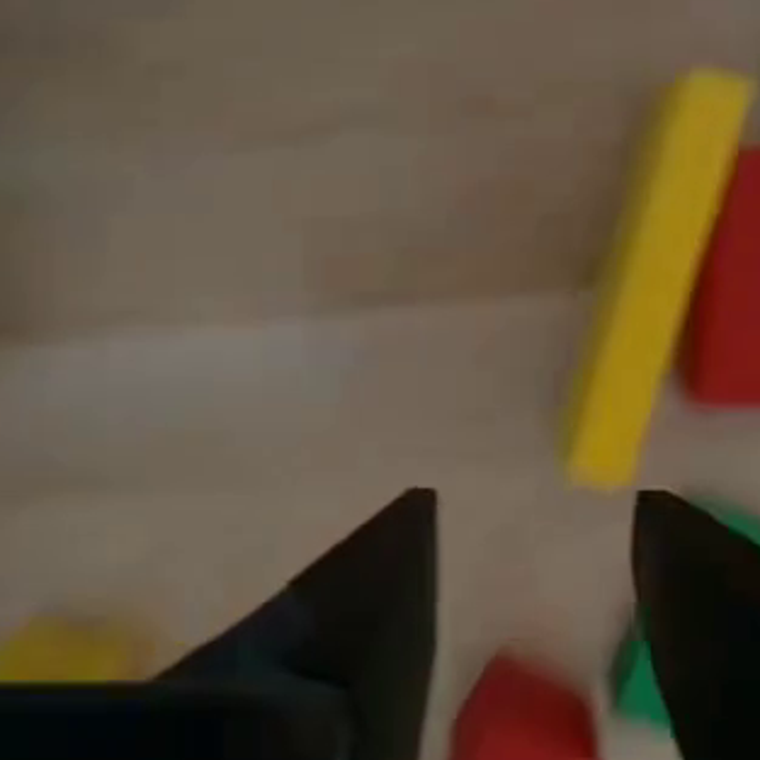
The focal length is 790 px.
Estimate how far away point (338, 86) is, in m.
0.19
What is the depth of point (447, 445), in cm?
20.7
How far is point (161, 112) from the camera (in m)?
0.19
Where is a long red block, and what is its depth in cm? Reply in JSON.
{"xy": [756, 343], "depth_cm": 17.9}
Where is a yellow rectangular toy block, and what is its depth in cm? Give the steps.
Position in the image: (690, 146)
Edges: (583, 484), (715, 70)
Apparent size = √((715 - 583)² + (484 - 70)²) = 435 px
Real size ≈ 9.1 cm
Distance = focal length · real size / apparent size = 790 · 9.1 / 435 = 16.5 cm
